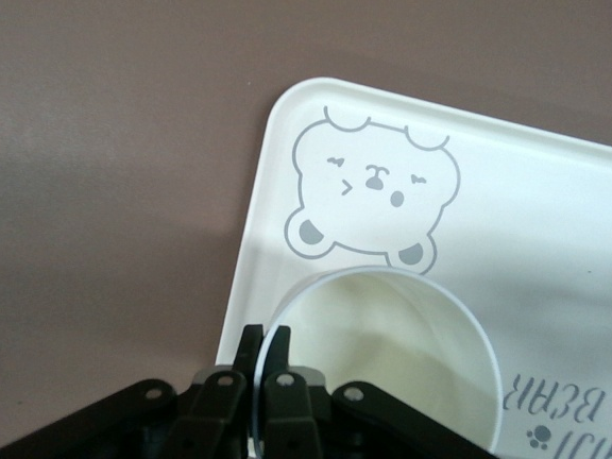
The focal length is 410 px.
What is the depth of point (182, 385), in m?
0.243
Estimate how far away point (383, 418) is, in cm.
10.0
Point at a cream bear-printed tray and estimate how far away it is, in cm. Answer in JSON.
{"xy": [508, 214], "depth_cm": 25.3}
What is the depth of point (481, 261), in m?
0.253
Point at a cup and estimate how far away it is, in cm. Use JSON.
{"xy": [384, 326], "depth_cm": 21.2}
